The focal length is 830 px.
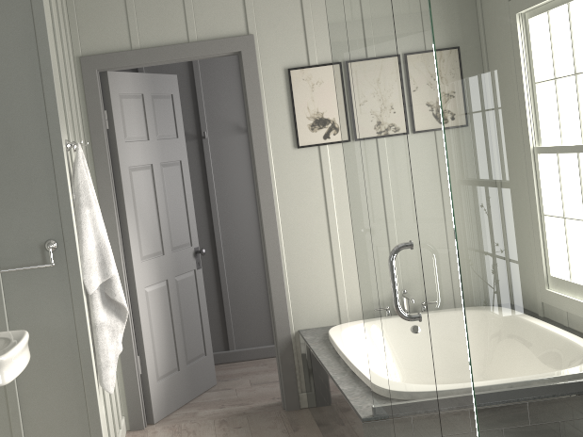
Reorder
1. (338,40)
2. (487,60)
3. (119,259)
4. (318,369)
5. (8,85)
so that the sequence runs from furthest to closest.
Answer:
(119,259), (318,369), (8,85), (338,40), (487,60)

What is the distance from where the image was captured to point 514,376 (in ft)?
6.77

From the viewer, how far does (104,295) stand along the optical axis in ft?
12.9

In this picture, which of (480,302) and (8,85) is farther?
(8,85)

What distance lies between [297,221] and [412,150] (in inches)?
104

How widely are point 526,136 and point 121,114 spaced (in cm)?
323

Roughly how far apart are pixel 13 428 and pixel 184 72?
123 inches

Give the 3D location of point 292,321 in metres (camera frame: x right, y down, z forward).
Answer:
(0.00, 0.60, 4.91)

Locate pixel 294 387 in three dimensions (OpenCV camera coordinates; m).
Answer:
(0.01, 0.99, 4.93)

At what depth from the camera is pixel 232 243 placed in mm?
6158

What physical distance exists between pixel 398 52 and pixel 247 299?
4110 millimetres

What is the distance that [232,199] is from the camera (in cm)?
613

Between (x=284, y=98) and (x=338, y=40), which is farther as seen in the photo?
(x=284, y=98)

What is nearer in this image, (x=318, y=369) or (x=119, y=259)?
(x=318, y=369)

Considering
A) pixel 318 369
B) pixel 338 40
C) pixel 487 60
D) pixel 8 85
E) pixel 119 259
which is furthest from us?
pixel 119 259

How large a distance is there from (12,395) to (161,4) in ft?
7.64

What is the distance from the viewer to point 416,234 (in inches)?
92.4

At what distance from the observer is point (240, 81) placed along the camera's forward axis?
20.0 ft

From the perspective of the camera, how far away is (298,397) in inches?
194

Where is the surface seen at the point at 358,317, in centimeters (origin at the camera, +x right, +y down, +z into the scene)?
(38, 58, 497)

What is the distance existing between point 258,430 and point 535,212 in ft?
9.65

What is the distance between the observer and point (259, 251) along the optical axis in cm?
619

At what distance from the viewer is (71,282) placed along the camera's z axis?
146 inches
